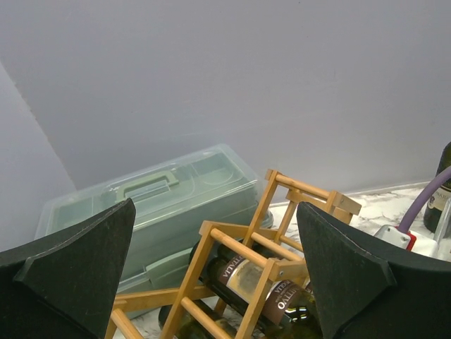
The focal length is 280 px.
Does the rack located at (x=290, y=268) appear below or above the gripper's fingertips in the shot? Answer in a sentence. In the shot, the rack located at (x=290, y=268) is below the gripper's fingertips.
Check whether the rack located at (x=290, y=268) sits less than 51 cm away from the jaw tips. Yep.
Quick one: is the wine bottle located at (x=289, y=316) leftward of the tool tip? Nope.
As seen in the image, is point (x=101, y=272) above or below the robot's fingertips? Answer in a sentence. In the image, point (x=101, y=272) is below the robot's fingertips.
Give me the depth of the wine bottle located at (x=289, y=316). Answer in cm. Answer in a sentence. Judging by eye, the wine bottle located at (x=289, y=316) is 32.3 cm from the camera.
